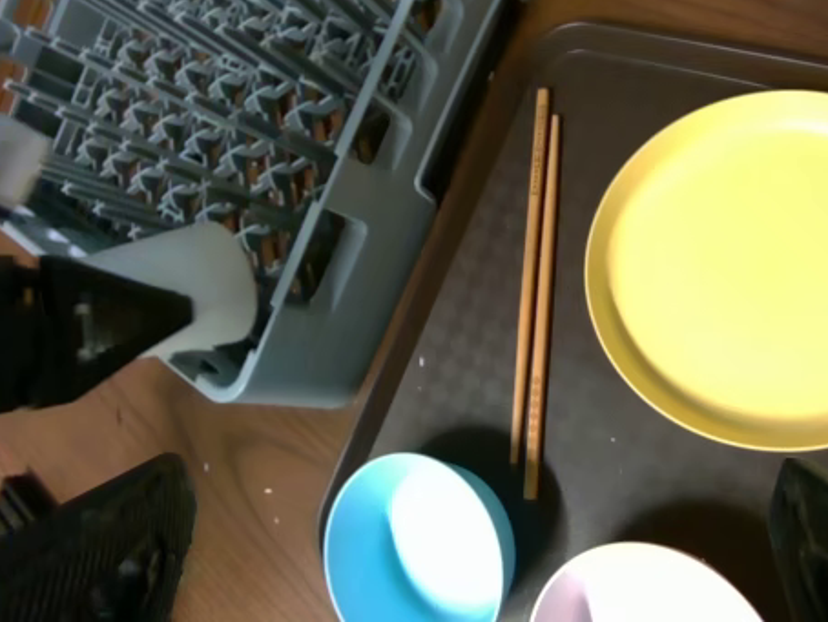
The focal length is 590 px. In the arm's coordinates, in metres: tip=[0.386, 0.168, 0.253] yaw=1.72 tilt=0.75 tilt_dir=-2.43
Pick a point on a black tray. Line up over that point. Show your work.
Black tray: pixel (652, 484)
Where the gripper would land: (687, 437)
Gap right in the picture ≈ -0.020 m
Gap up in the picture ≈ -0.025 m
Picture right, in the arm's axes = (cos(yaw), sin(yaw)) = (cos(1.72), sin(1.72)) = (-0.149, 0.989)
Picture up, in the arm's axes = (-sin(yaw), cos(yaw)) = (-0.989, -0.149)
Move = gap right · picture right + gap up · picture up = -0.020 · (-0.149, 0.989) + (-0.025) · (-0.989, -0.149) = (0.028, -0.016) m
Target = tip + move = (0.386, 0.168) + (0.028, -0.016) = (0.414, 0.152) m
Length of the move = √(0.028² + (-0.016)²) = 0.032 m
Lined up already (within 0.02 m)? 0.032 ≥ 0.02, so no
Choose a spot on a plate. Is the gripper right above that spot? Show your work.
Plate: pixel (790, 254)
Where the gripper would land: (687, 437)
Gap right in the picture ≈ 0.058 m
Gap up in the picture ≈ 0.096 m
Picture right, in the arm's axes = (cos(yaw), sin(yaw)) = (cos(1.72), sin(1.72)) = (-0.149, 0.989)
Picture up, in the arm's axes = (-sin(yaw), cos(yaw)) = (-0.989, -0.149)
Move = gap right · picture right + gap up · picture up = 0.058 · (-0.149, 0.989) + 0.096 · (-0.989, -0.149) = (-0.104, 0.043) m
Target = tip + move = (0.386, 0.168) + (-0.104, 0.043) = (0.282, 0.211) m
Length of the move = √((-0.104)² + 0.043²) = 0.113 m
Lined up (within 0.02 m)? 0.113 ≥ 0.02, so no
